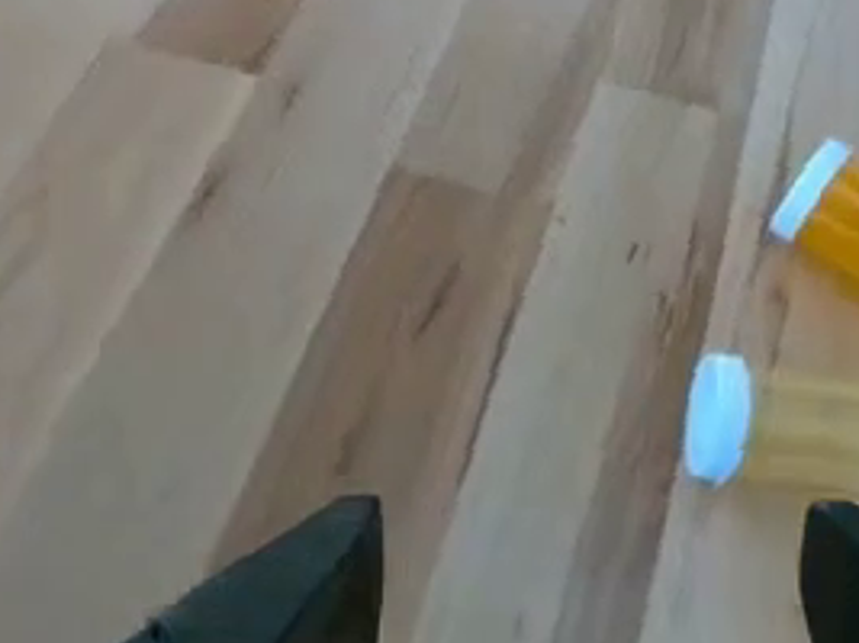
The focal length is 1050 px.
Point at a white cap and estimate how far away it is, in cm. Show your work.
Location: (722, 387)
Opposite edges: (719, 355), (719, 483)
Span in the image = 483 - 355 = 128 px
Physical span ≈ 2.7 cm
Depth = focal length × physical span / span in the image = 1050 × 2.7 / 128 = 22.1 cm
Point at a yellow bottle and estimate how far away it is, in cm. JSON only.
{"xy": [857, 226], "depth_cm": 24.9}
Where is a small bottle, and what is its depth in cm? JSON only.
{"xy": [780, 429], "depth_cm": 23.2}
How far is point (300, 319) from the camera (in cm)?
24.2
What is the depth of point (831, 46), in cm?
30.7
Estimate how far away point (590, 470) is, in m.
0.227
